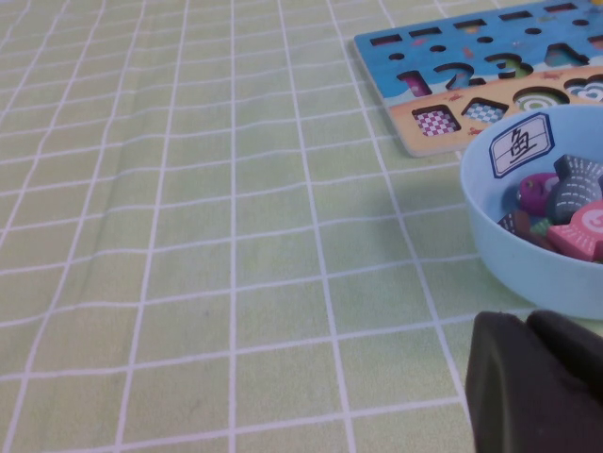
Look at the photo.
which farther pixel x=541, y=25 vs pixel x=539, y=368	pixel x=541, y=25
pixel x=447, y=426 vs pixel x=25, y=173 closest	pixel x=447, y=426
pixel x=143, y=56 depth (from camera)	53.4 cm
camera range to pixel x=432, y=369	24.9 cm
estimated depth of pixel x=146, y=375	26.7 cm
